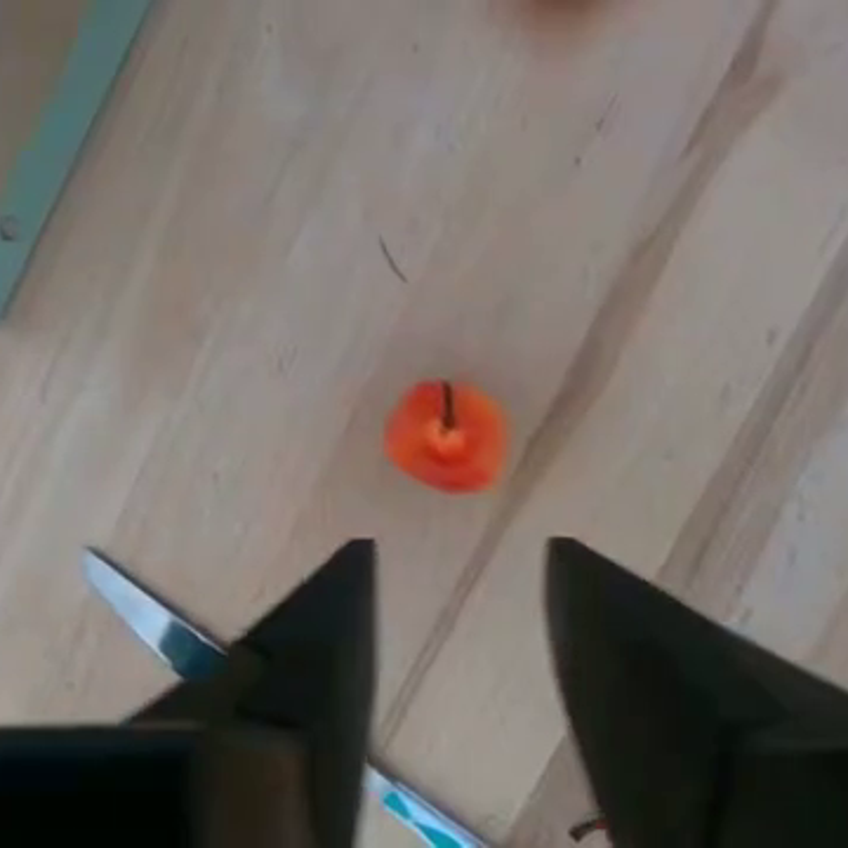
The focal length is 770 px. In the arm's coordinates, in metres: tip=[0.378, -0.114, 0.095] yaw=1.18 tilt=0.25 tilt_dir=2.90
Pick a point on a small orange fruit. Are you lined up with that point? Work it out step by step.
Small orange fruit: at (448, 441)
Where the gripper would land: (440, 476)
Gap right in the picture ≈ 0.002 m
Gap up in the picture ≈ 0.008 m
Picture right, in the arm's axes = (cos(yaw), sin(yaw)) = (cos(1.18), sin(1.18)) = (0.381, 0.925)
Picture up, in the arm's axes = (-sin(yaw), cos(yaw)) = (-0.925, 0.381)
Move = gap right × picture right + gap up × picture up = 0.002 × (0.381, 0.925) + 0.008 × (-0.925, 0.381) = (-0.007, 0.005) m
New position = tip + move = (0.378, -0.114) + (-0.007, 0.005) = (0.371, -0.109) m
Length of the move = √((-0.007)² + 0.005²) = 0.009 m
Lined up (within 0.02 m)? 0.009 < 0.02, so yes
